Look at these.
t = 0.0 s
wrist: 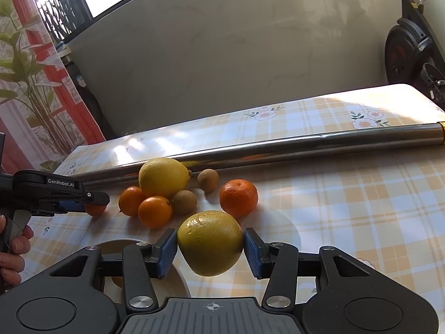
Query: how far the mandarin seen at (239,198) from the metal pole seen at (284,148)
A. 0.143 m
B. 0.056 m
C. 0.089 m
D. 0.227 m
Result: C. 0.089 m
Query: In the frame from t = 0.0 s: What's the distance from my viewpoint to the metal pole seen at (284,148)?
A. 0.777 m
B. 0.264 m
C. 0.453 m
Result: B. 0.264 m
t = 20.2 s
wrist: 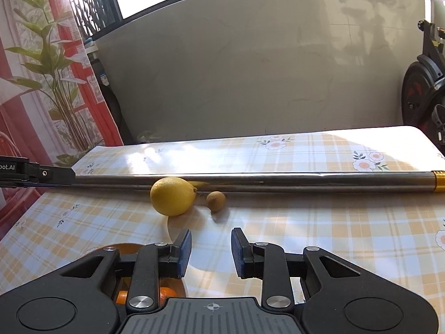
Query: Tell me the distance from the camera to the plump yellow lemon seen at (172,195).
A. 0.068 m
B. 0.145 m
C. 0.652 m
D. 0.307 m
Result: D. 0.307 m
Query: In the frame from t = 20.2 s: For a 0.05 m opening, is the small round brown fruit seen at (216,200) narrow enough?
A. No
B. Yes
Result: B. Yes
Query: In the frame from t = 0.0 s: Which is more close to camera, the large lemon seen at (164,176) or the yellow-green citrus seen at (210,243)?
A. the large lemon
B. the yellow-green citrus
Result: B. the yellow-green citrus
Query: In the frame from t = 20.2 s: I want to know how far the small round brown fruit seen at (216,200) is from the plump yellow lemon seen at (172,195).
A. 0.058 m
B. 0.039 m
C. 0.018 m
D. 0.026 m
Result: A. 0.058 m
